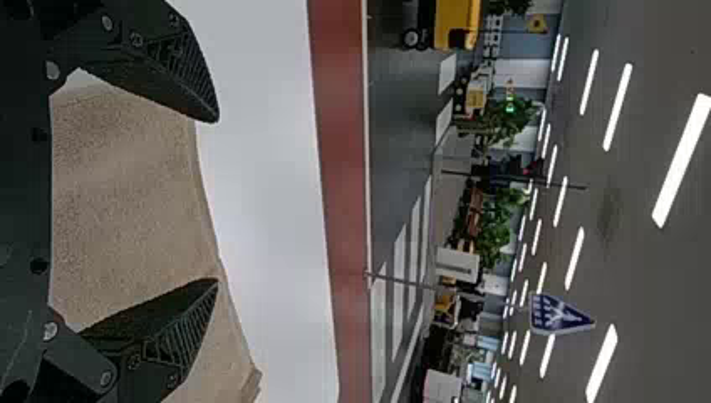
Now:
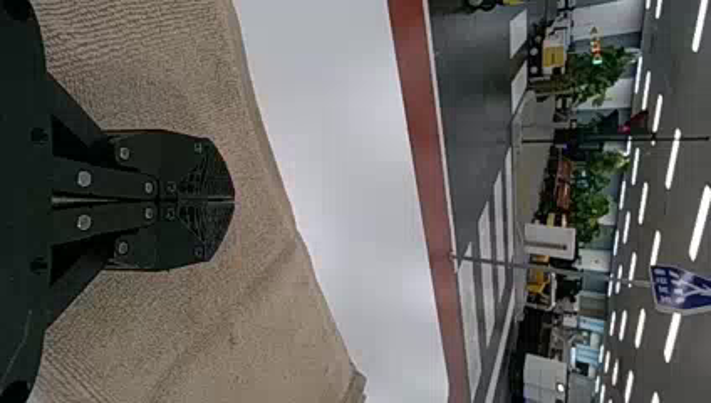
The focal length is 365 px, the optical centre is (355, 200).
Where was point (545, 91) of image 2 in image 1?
[466, 128]
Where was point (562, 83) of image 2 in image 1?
[480, 123]
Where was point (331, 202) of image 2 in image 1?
[248, 234]
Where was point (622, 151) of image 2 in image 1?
[525, 190]
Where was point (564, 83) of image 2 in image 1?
[482, 123]
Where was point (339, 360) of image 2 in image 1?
[240, 357]
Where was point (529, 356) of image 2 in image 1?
[430, 371]
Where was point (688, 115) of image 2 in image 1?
[574, 166]
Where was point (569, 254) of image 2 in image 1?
[472, 278]
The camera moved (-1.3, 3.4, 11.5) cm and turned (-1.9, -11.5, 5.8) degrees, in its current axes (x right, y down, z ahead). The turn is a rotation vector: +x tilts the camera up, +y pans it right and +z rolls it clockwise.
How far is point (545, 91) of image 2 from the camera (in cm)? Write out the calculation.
Same point in image 1: (466, 128)
Lens distortion: small
Without the rotation = (466, 128) rotated by (1.9, 11.5, -5.8) degrees = (544, 93)
Shift in y = 93 − 91 = 2 px, too small to triangulate
Depth ≈ 763.2 cm
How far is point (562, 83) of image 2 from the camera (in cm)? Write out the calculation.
Same point in image 1: (480, 123)
Lens distortion: small
Without the rotation = (480, 123) rotated by (1.9, 11.5, -5.8) degrees = (560, 85)
Shift in x = 560 − 562 = -2 px, too small to triangulate
Depth ≈ 756.7 cm
